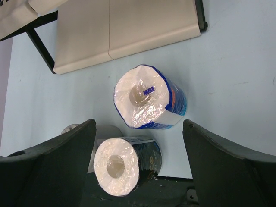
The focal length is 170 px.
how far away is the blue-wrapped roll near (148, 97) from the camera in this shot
26.6 cm
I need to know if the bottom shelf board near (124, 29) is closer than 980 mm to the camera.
yes
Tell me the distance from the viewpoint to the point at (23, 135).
62.6 cm
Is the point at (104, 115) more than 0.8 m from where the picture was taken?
no
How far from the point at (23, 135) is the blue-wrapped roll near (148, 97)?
59.0 cm
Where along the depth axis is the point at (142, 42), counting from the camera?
39.6 cm
